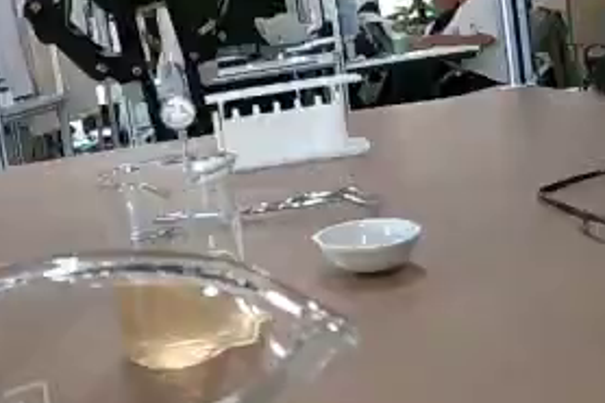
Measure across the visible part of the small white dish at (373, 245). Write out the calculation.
Actual span ≈ 6.0 cm
Edges: (316, 246), (414, 246)
Span in the image = 414 − 316 = 98 px
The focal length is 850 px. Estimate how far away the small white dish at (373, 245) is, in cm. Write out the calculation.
Depth = focal length × actual span ÷ span in the image = 850 × 6.0 ÷ 98 = 52.0 cm
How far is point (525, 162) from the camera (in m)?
0.830
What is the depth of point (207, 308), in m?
0.125
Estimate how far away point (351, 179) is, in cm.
89.0
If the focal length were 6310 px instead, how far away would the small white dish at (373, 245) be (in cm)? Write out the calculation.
Depth = focal length × actual span ÷ span in the image = 6310 × 6.0 ÷ 98 = 386.3 cm
